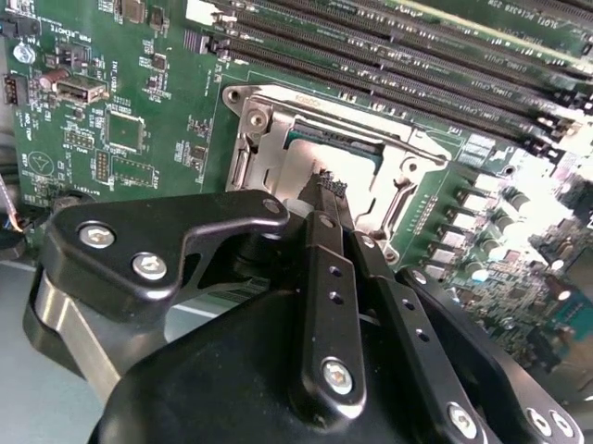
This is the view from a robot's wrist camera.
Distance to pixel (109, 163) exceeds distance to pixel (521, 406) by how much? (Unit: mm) approx. 93 millimeters
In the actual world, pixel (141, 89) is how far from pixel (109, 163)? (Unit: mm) approx. 41 millimeters
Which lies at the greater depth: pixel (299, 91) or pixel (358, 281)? pixel (299, 91)
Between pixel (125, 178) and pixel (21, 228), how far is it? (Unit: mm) approx. 55 millimeters
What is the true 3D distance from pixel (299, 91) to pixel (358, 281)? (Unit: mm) approx. 85 millimeters
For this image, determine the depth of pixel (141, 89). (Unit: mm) approx. 155 millimeters
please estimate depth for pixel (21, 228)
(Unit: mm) approx. 174 millimeters
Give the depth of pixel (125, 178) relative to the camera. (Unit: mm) approx. 177 millimeters
